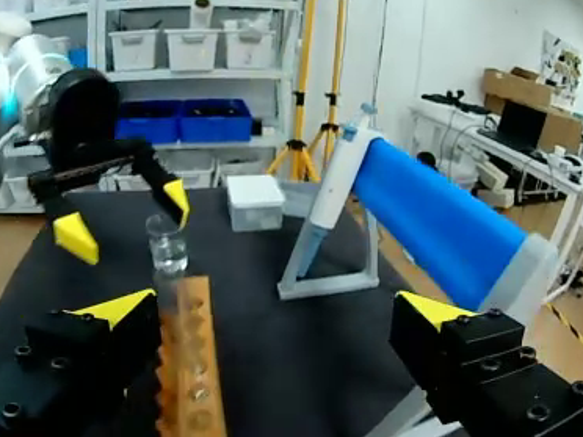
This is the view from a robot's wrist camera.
I need the actual distance from pixel (322, 2) to the rack at (193, 384), not the on-screen one. No need to be exact. Tell me briefly.
Answer: Somewhere around 2.5 m.
Is pixel (322, 2) nearer than 3 m to the camera or not? Return a boolean.
Answer: True
Please determine how far apart pixel (362, 71) and pixel (492, 19) are. No need to be exact. Tell me briefly.
Answer: Around 1.7 m, point to point.
Let me check the distance from pixel (369, 83) to pixel (143, 274). No need to be exact. Tell me briefly.
Answer: Around 2.4 m.
What's the spatial distance between pixel (470, 165) and pixel (375, 58)? No need to be exact. Tell me briefly.
Answer: It comes to 1.3 m.
